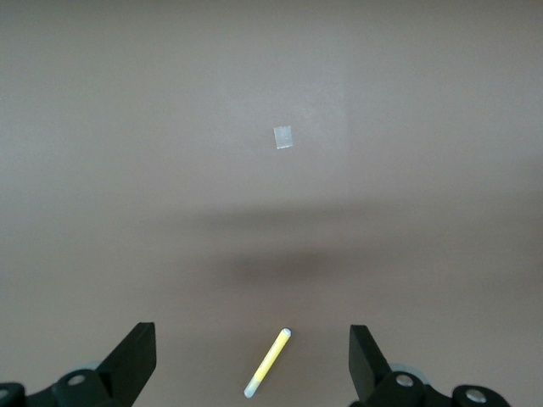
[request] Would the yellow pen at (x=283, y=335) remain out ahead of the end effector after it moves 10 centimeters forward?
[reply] Yes.
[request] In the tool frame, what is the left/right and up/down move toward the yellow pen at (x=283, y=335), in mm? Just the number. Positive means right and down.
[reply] +25, +167
